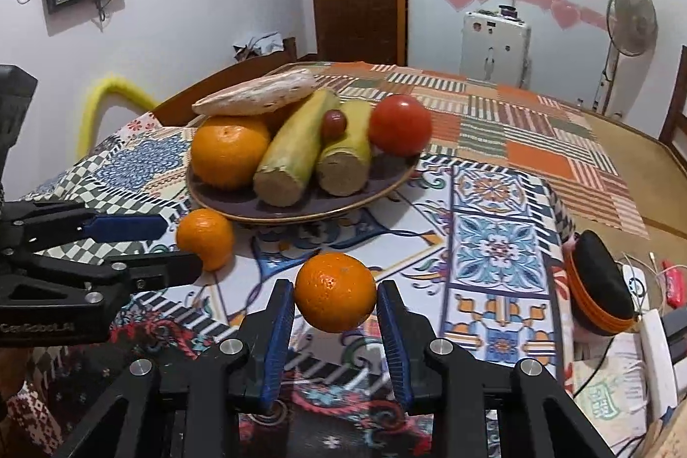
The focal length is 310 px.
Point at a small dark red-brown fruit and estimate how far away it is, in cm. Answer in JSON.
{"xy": [334, 121], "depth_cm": 20.3}
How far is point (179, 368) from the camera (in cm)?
7.0
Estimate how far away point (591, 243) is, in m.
0.281
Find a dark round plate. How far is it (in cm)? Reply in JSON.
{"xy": [389, 172], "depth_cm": 21.2}
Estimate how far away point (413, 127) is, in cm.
19.9
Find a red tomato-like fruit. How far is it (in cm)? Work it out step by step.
Position in the image: (400, 126)
Endpoints: (369, 120), (432, 130)
Size in pixels = sqrt((432 - 369)^2 + (130 - 120)^2) = 64 px
Physical size: about 4.5 cm
Distance = focal length * physical size / size in pixels = 310 * 4.5 / 64 = 21.8 cm
